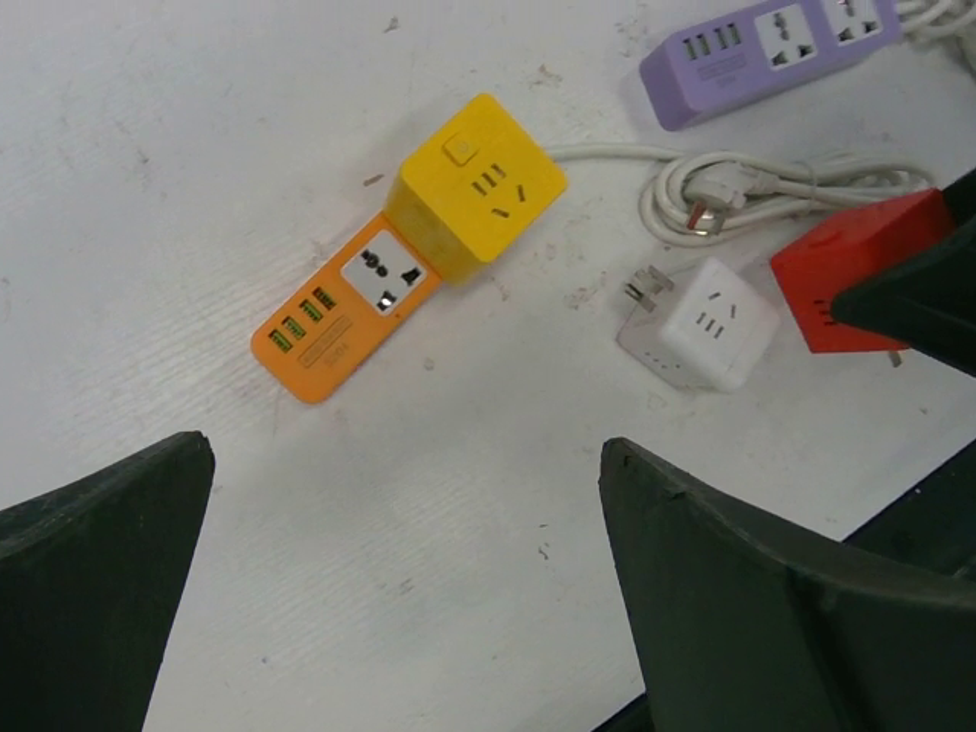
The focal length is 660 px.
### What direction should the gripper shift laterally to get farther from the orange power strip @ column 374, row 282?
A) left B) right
B

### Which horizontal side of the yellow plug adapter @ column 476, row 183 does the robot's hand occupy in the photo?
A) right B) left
B

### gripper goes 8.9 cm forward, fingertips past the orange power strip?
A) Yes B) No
B

